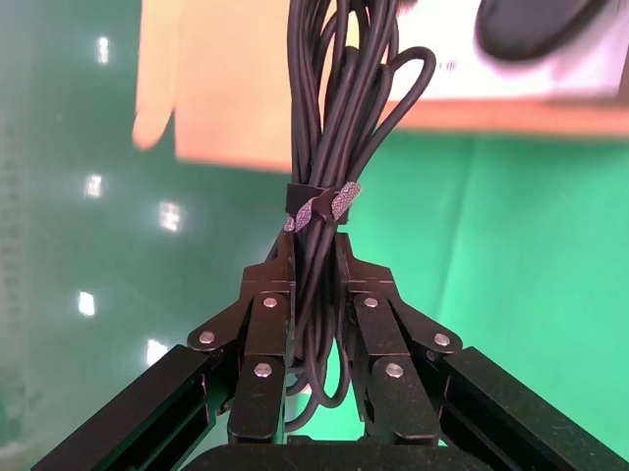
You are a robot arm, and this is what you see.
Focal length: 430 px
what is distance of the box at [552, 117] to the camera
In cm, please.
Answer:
25 cm
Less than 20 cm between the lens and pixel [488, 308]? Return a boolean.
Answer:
False
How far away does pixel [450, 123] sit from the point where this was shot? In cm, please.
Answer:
28 cm
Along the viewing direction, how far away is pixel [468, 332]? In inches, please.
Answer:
12 in
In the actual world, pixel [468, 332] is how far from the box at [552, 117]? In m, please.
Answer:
0.14 m
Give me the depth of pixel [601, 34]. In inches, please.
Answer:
9 in
